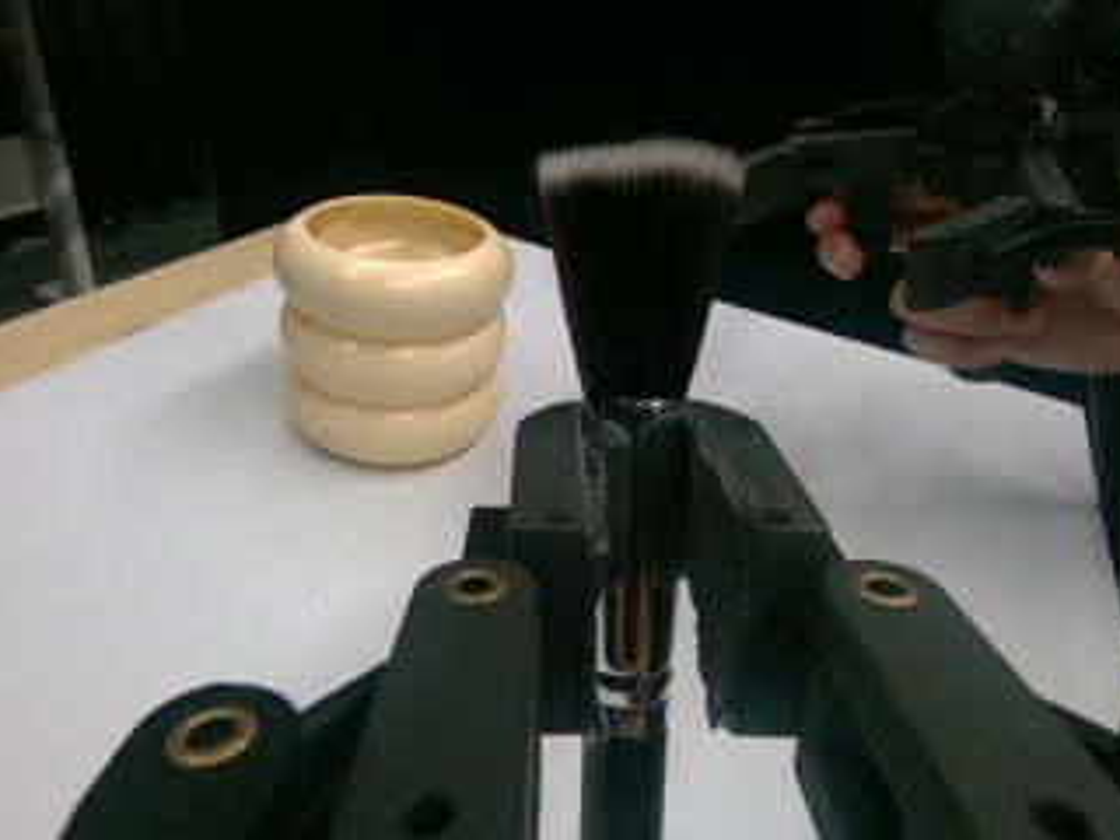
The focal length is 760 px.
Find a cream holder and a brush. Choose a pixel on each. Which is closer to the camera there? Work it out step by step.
Cream holder: at (393, 271), depth ≈ 29.5 cm
Brush: at (642, 197), depth ≈ 8.3 cm
Depths: 8.3 < 29.5
Answer: brush
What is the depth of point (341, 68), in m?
1.230
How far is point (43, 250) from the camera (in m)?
1.816
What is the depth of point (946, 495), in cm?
38.8
